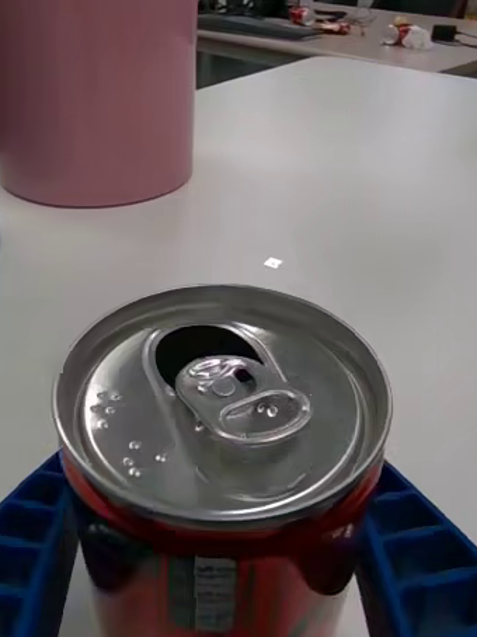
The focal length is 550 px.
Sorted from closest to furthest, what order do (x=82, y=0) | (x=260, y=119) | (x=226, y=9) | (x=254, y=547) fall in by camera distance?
(x=254, y=547) → (x=82, y=0) → (x=260, y=119) → (x=226, y=9)

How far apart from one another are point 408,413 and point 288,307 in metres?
0.127

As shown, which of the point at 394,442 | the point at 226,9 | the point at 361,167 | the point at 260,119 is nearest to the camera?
the point at 394,442

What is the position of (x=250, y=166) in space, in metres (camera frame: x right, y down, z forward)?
(0.010, -0.125, 0.446)

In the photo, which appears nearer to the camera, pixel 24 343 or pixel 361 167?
pixel 24 343

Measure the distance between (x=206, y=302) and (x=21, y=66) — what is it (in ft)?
0.885

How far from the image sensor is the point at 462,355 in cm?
25.7

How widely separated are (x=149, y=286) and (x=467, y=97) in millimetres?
560

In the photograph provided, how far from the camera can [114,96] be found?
12.95 inches

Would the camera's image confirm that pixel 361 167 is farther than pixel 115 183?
Yes

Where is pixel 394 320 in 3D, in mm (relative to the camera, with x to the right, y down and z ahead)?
(77, 1, 277)

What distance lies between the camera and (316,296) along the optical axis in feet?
0.955

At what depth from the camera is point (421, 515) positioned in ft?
0.378

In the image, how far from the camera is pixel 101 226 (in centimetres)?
34.9

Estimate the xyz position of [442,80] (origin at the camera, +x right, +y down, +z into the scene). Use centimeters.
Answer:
(28.1, -32.8, 74.7)

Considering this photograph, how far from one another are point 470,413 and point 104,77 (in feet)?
0.882

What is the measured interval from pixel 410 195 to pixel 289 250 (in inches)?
5.19

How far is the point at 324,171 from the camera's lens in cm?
44.4

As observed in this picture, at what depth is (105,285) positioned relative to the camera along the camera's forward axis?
294 mm

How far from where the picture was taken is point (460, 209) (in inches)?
15.43

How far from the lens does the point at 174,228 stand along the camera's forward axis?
1.154ft

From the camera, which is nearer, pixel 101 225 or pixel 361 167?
pixel 101 225

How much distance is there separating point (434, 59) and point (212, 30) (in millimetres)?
677
